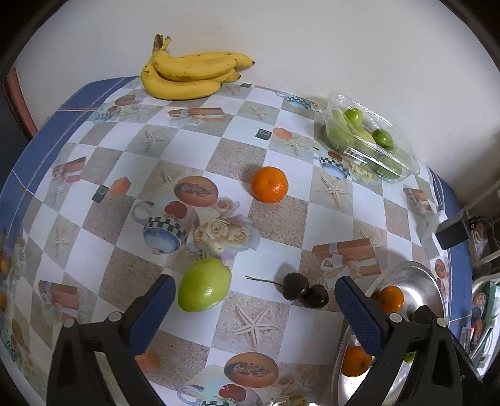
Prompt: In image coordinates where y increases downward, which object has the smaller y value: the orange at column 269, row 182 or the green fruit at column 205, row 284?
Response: the orange

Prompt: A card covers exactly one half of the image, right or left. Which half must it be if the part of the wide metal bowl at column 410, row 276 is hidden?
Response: right

